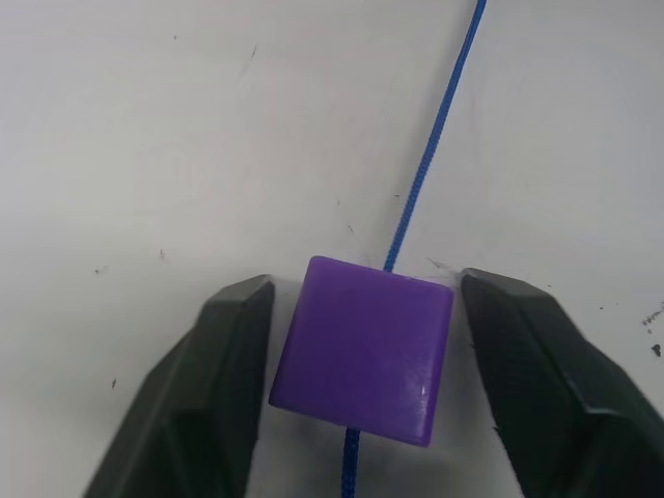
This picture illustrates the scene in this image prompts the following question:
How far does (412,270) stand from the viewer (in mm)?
106

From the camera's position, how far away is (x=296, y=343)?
0.272ft

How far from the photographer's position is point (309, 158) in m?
0.118

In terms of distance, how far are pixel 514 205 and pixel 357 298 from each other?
5.7 centimetres

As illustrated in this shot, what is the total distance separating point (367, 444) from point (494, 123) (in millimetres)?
94

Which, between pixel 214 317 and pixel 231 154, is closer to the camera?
pixel 214 317

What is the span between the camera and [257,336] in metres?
0.084

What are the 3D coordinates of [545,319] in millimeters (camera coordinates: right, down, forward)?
(36, 12, 70)

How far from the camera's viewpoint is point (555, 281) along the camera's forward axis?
104 mm

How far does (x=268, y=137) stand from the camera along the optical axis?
12.1 cm

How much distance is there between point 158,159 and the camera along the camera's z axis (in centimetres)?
12.0

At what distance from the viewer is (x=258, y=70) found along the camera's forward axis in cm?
13.0

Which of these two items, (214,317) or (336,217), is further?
(336,217)

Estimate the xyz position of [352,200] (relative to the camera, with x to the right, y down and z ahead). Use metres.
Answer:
(0.005, -0.013, 0.113)

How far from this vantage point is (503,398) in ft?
0.249

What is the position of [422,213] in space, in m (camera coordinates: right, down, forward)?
(0.024, -0.009, 0.110)

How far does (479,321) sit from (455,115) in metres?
0.063

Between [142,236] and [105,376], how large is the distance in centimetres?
3.7

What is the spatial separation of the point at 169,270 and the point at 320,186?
0.153 feet

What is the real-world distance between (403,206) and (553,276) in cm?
4.3

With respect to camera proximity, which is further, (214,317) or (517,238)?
(517,238)
